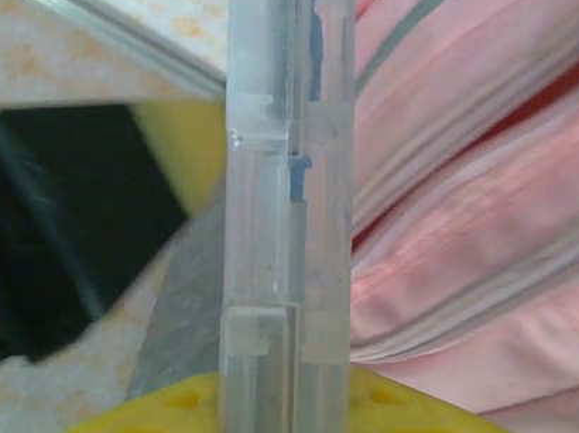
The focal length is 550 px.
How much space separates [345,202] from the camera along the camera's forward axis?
7.6 cm

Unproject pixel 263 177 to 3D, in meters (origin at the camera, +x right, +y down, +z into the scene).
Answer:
(-0.004, -0.005, 0.075)

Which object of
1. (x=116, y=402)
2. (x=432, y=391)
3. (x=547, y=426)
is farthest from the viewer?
(x=116, y=402)

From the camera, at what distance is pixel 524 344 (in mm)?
195

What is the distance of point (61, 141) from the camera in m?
0.14

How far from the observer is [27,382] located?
726 millimetres

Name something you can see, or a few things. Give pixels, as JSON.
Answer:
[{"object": "clear flat plastic case", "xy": [290, 140]}]

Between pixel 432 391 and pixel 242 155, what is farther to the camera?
pixel 432 391

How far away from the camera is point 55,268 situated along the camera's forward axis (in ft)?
0.48

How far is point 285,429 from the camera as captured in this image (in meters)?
0.07

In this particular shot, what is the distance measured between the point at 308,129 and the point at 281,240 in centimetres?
1.6

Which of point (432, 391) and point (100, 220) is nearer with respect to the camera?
point (100, 220)

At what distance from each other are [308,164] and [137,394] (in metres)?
0.69

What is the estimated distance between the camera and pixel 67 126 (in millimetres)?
137

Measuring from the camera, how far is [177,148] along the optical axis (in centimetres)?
14.8

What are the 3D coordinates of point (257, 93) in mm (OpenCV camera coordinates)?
(-4, -17, 75)

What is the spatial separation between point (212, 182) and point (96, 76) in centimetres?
75.3

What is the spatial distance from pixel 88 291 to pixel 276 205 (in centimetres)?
8.7
